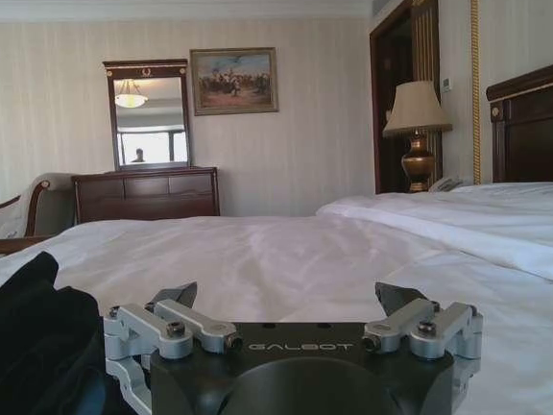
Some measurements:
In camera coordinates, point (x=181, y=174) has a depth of 3.05 m.
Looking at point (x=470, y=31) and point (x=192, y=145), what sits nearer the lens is point (x=470, y=31).
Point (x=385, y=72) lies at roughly 3.52 m from the camera.
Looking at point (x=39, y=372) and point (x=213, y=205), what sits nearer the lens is point (x=39, y=372).
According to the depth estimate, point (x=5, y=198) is 3.30 m from the camera.
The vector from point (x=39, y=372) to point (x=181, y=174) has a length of 2.86 m.
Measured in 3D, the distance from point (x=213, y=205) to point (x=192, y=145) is 0.73 m.
